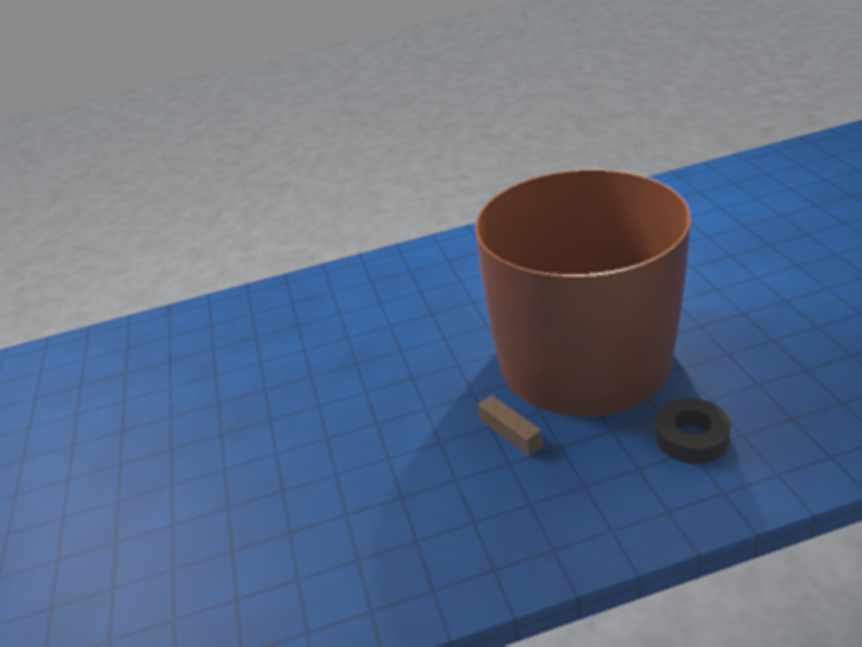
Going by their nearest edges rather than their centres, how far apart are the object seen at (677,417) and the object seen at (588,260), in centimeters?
about 2.7 cm
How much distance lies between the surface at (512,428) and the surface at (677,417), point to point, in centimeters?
about 14.9 cm
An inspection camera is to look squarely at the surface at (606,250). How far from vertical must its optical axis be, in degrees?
about 87 deg
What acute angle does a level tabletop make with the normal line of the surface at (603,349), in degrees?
about 3 deg
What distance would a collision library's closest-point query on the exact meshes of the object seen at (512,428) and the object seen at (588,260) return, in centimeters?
about 2.9 cm
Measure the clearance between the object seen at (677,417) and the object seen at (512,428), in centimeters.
about 10.1 cm
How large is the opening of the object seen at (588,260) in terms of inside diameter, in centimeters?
about 18.8 cm
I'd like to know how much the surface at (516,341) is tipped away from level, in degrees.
about 87 deg
